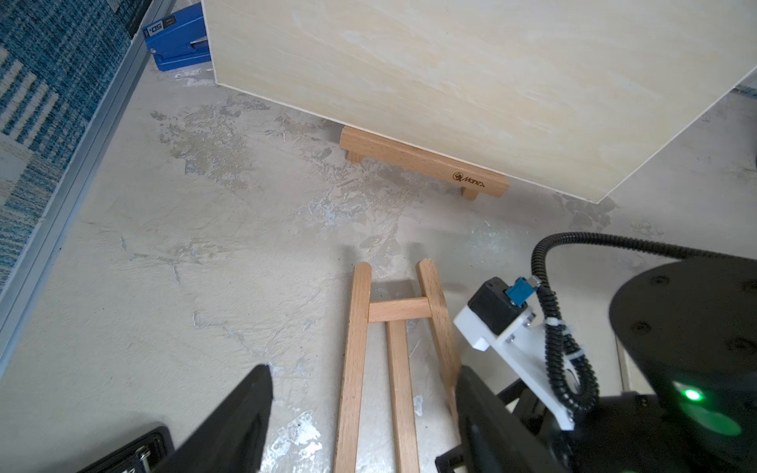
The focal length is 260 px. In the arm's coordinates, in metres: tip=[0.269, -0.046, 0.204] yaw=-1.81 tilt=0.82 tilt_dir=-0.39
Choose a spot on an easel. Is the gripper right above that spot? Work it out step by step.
Easel: pixel (353, 369)
Spot straight below the gripper: (336, 347)
Error right in the picture ≈ 0.015 m
Error up in the picture ≈ -0.017 m
Picture right, in the arm's axes = (cos(yaw), sin(yaw)) = (cos(-1.81), sin(-1.81)) = (-0.237, -0.972)
Picture up, in the arm's axes = (-sin(yaw), cos(yaw)) = (0.972, -0.237)
Move = error right × picture right + error up × picture up = 0.015 × (-0.237, -0.972) + (-0.017) × (0.972, -0.237) = (-0.020, -0.011) m
Target = tip + move = (0.269, -0.046) + (-0.020, -0.011) = (0.249, -0.057) m
Length of the move = √((-0.020)² + (-0.011)²) = 0.023 m
Lined up (within 0.02 m)? 0.023 ≥ 0.02, so no
